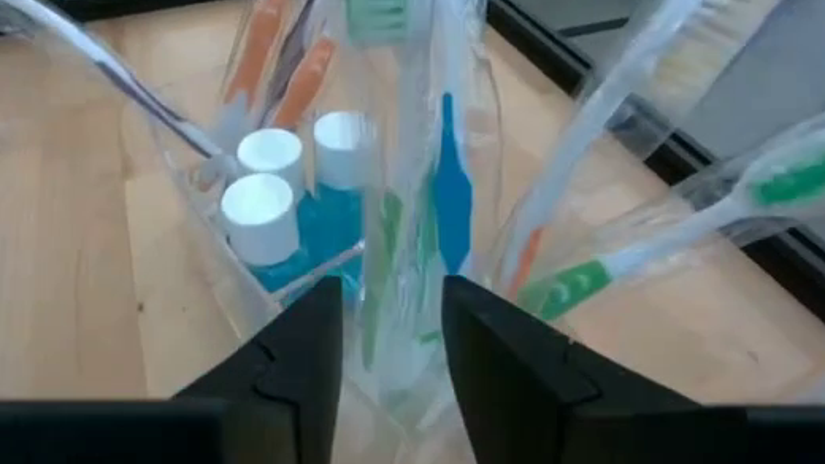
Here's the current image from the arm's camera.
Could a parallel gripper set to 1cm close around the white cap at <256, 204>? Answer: No
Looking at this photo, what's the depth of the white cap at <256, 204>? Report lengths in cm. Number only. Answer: 15.7
